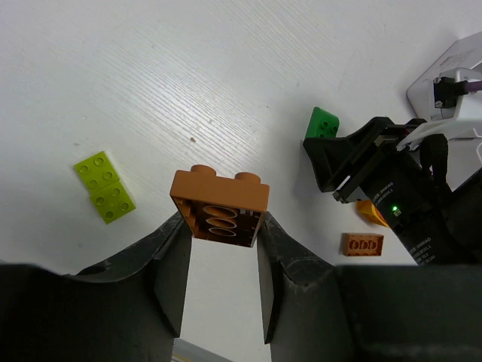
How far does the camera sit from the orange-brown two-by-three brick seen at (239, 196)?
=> It's 94 millimetres away.
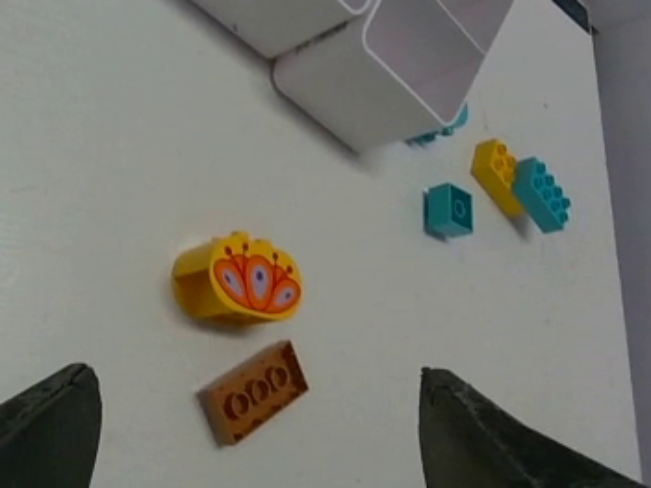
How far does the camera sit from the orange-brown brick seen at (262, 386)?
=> It's 392 millimetres away.
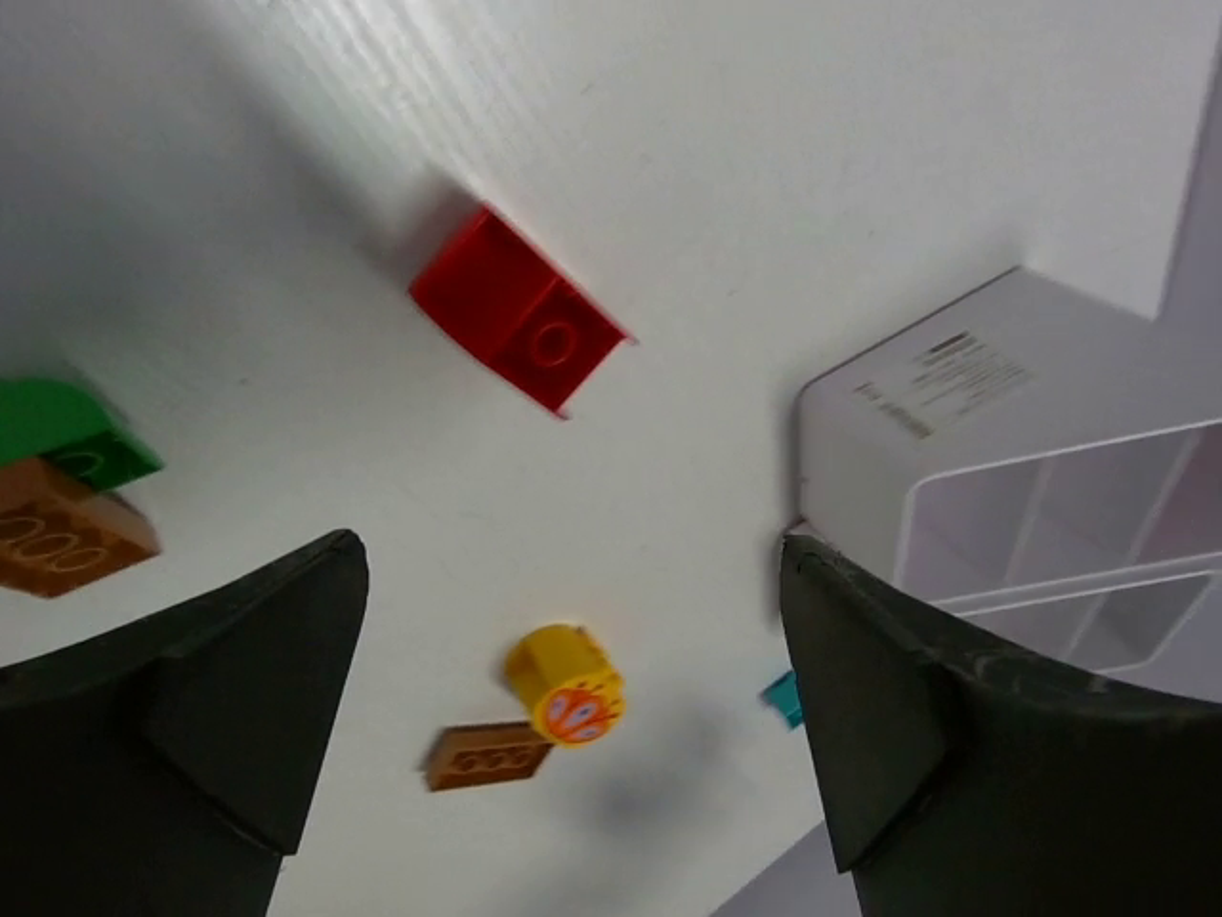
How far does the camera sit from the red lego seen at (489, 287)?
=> It's 193 millimetres away.
